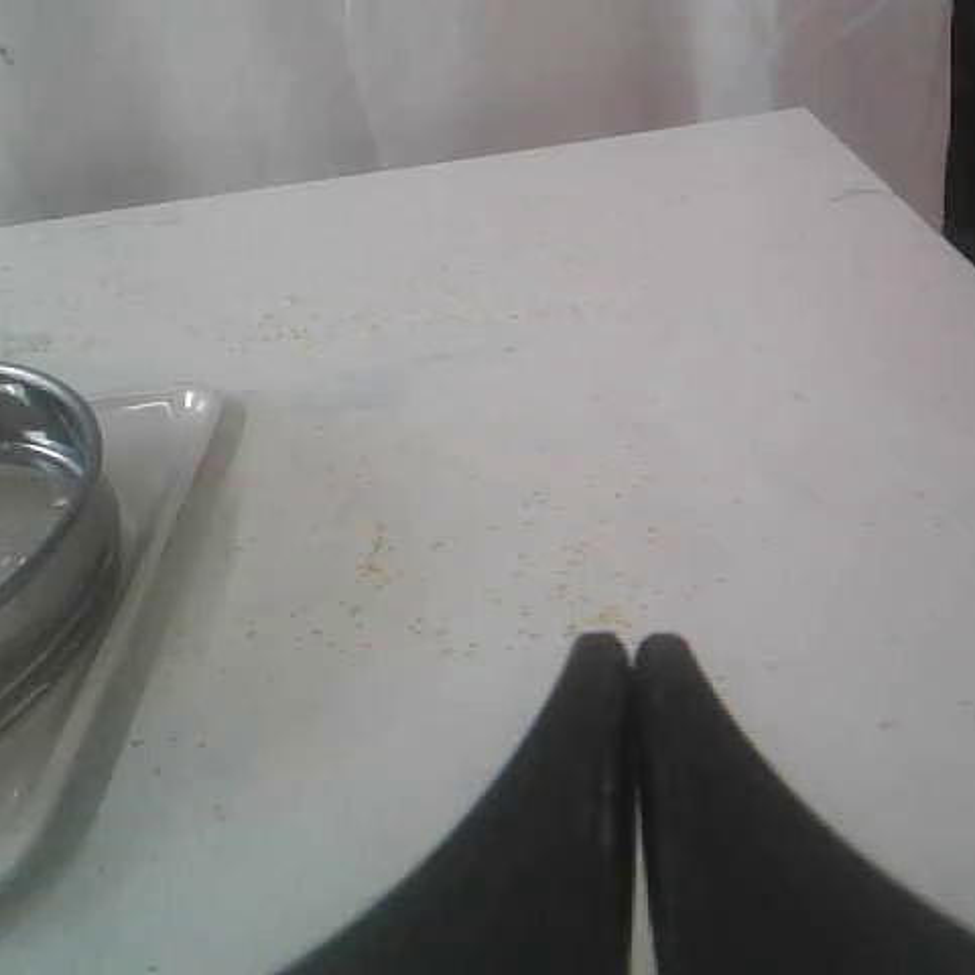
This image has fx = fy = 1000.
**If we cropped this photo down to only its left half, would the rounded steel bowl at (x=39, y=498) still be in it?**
yes

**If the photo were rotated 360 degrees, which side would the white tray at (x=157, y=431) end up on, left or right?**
left

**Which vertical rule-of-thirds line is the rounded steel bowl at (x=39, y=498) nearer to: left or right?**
left

